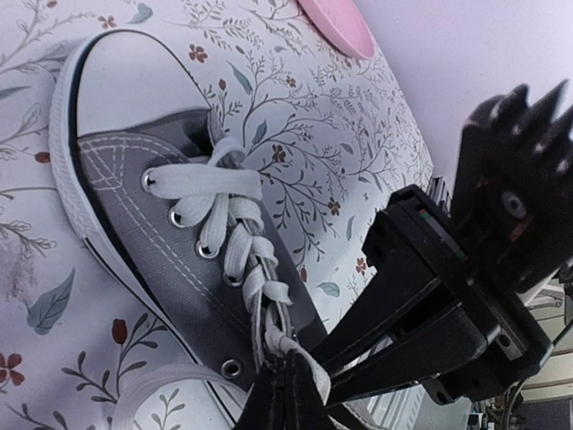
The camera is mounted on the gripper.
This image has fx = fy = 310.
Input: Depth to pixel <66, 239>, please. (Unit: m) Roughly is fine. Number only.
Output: 0.11
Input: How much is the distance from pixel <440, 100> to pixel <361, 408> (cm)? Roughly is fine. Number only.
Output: 67
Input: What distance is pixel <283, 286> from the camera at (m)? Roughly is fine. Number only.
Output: 0.11
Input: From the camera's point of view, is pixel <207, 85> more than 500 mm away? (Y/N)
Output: N
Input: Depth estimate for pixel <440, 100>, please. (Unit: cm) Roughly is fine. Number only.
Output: 60
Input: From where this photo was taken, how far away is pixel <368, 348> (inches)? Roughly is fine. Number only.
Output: 4
